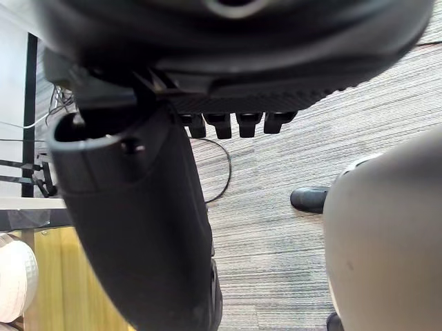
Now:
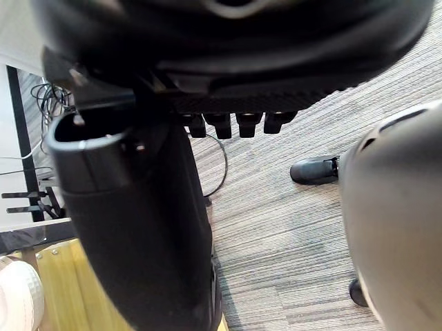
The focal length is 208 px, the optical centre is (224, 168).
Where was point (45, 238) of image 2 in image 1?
[48, 222]
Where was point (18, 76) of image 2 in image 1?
[37, 45]
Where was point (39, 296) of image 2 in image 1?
[33, 280]
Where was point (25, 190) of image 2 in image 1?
[20, 160]
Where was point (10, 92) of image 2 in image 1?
[26, 59]
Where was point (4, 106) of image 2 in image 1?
[17, 72]
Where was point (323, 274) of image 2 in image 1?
[304, 302]
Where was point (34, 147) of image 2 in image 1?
[39, 119]
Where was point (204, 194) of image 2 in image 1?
[204, 198]
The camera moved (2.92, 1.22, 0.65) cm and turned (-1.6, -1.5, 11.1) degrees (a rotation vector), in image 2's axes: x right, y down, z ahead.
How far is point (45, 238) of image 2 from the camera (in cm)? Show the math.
Match in image 1: (48, 222)
Lens distortion: small
Without the rotation = (48, 222) rotated by (1.6, 1.5, -11.1) degrees = (71, 246)
Shift in x = 71 - 45 = 26 px
Pixels from centre = 71 - 224 = -153 px
Depth = (focal length * move right - pixels from centre * move ahead) / shift = (208 * 2.92 - (-153) * 0.65) / 26 = (607.36 - (-99.45)) / 26 = 706.81 / 26 = 27.2 cm
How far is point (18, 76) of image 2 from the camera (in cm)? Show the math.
Match in image 1: (37, 45)
Lens distortion: small
Without the rotation = (37, 45) rotated by (1.6, 1.5, -11.1) degrees = (24, 78)
Shift in x = 24 - 18 = 6 px, too small to triangulate
Depth by eye ≈ 117.7 cm
